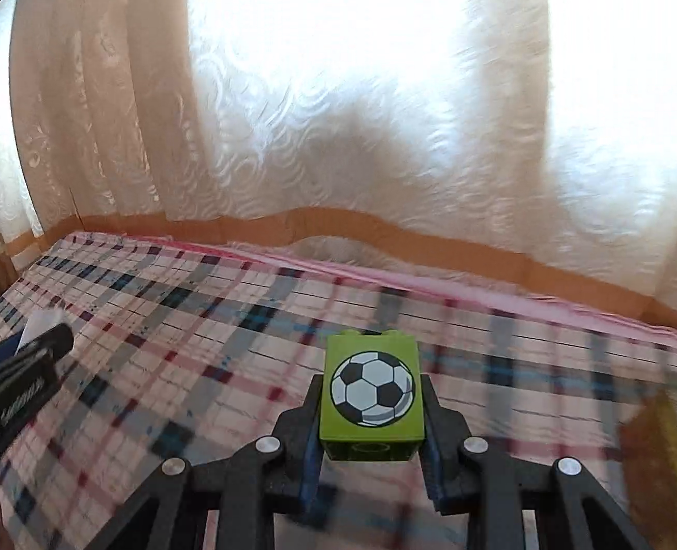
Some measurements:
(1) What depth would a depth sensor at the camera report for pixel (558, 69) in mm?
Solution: 152 mm
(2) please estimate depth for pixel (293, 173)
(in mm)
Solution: 290 mm
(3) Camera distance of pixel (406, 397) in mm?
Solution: 88 mm
